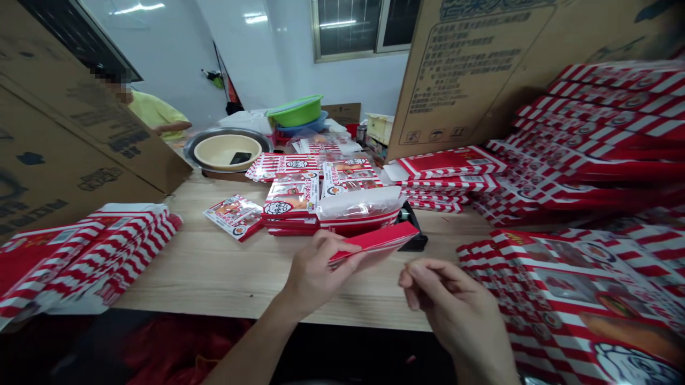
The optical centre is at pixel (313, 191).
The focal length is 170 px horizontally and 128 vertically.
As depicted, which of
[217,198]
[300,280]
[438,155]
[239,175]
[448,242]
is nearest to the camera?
[300,280]

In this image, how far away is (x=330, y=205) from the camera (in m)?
0.25

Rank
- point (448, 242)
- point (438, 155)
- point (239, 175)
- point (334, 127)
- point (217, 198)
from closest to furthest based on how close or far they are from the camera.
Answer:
point (448, 242), point (438, 155), point (217, 198), point (239, 175), point (334, 127)

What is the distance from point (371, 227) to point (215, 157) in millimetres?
733

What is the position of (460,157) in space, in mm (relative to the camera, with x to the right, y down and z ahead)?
(372, -113, 427)

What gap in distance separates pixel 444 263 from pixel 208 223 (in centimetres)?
57.2

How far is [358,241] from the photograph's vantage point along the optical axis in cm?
21.2

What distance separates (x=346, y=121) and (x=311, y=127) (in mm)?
1350

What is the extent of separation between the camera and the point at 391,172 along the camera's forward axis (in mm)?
478

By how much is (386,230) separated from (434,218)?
332 mm

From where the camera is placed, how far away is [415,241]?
351mm

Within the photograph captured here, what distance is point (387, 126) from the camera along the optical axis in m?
0.52

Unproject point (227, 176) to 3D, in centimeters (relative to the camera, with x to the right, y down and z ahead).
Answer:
(-37.6, -8.8, 73.7)

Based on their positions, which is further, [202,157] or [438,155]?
[202,157]

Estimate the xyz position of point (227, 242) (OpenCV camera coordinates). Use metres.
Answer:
(-0.230, 0.179, 0.446)

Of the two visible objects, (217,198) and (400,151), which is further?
(217,198)

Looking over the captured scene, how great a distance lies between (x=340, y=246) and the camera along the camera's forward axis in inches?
7.33

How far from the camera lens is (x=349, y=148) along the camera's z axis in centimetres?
77.9

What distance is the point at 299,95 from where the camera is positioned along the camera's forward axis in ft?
5.15

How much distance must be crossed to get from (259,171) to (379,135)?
0.45 metres

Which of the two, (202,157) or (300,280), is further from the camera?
(202,157)

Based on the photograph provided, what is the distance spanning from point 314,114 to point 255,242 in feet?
2.58

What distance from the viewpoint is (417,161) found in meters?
0.46
